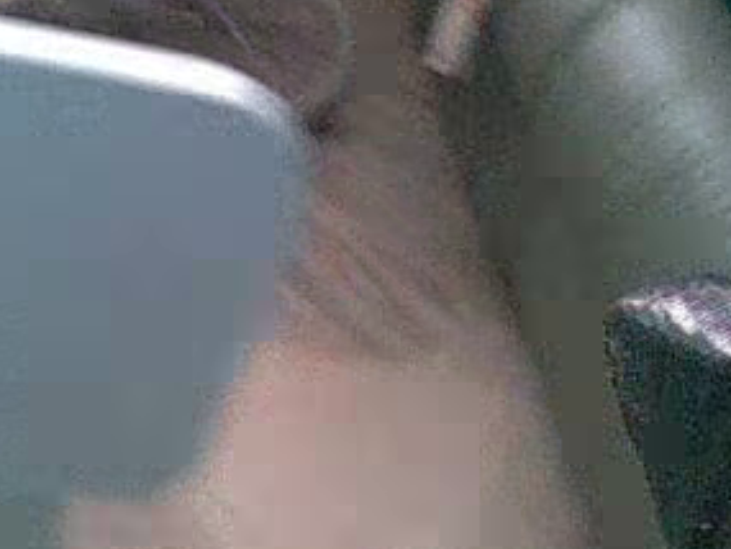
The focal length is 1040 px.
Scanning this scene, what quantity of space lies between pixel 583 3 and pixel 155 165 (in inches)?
28.02

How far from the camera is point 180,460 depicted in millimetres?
408

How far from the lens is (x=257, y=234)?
1.158 ft

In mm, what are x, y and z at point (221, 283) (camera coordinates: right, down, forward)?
(-50, 3, 362)

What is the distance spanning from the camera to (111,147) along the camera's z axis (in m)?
0.331

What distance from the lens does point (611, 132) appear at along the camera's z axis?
882 mm

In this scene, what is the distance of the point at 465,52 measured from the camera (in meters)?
1.188

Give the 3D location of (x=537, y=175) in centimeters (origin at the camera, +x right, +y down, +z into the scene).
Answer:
(15.4, -9.0, 99.5)

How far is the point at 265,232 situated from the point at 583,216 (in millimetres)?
592

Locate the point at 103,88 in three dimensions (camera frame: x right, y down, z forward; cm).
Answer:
(-8.2, -5.8, 32.0)

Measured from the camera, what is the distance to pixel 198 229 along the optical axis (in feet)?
1.147

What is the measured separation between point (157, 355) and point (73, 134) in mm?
93

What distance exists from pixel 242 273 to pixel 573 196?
60.3 centimetres

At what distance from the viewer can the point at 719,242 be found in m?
0.758

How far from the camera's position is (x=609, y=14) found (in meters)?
0.937

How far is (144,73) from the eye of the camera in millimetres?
324
